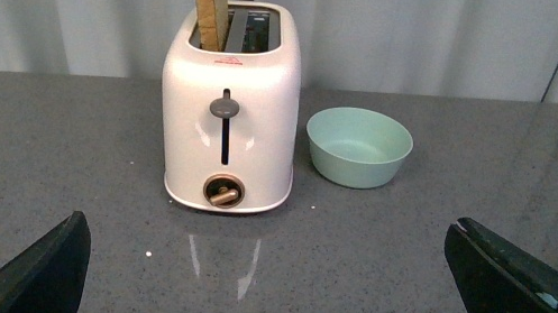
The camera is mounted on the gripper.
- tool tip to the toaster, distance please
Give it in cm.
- About 26.4 cm straight-line.
